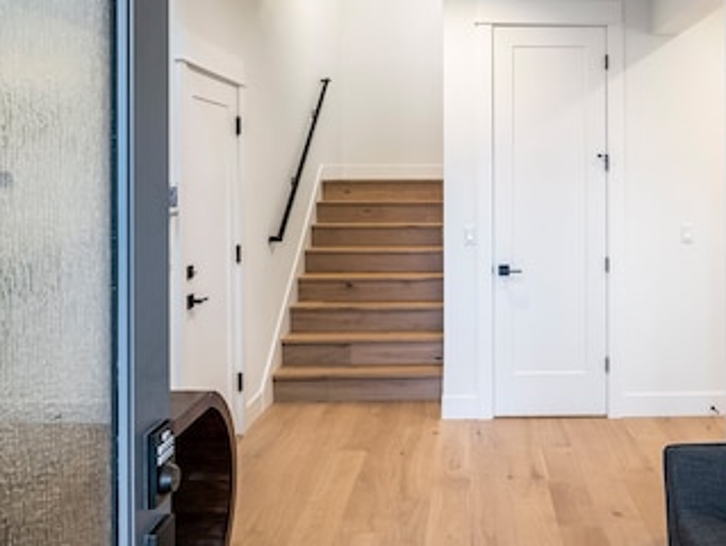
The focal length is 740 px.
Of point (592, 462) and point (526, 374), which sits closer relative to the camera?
point (592, 462)

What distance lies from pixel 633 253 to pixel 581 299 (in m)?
0.42

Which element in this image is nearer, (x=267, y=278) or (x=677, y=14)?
(x=677, y=14)

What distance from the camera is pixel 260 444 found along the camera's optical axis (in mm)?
4393

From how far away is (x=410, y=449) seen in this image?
415 cm

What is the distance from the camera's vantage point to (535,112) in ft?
13.9

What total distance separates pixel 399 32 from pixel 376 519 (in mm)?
5032

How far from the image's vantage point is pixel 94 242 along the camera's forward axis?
894 millimetres

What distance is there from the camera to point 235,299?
442 cm

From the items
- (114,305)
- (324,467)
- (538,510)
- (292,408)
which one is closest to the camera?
(114,305)

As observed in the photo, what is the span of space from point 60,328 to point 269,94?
173 inches

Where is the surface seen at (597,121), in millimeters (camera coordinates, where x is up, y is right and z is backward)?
(898, 1397, -4195)

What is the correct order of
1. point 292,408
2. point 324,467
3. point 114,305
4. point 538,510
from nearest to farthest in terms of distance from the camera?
1. point 114,305
2. point 538,510
3. point 324,467
4. point 292,408

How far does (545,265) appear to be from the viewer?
4.37 meters

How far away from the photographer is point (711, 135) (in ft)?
13.5

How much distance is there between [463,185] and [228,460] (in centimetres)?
225

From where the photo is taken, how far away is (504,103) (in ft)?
14.0

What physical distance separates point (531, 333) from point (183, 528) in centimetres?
237

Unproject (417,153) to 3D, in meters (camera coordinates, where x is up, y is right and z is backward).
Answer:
(1.19, 0.55, -7.26)

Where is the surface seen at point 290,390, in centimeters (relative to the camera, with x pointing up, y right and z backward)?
(-73, -43, -508)

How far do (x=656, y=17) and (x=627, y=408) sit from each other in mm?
2326

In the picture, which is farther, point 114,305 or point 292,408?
point 292,408

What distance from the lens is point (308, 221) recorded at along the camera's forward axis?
6.25 metres
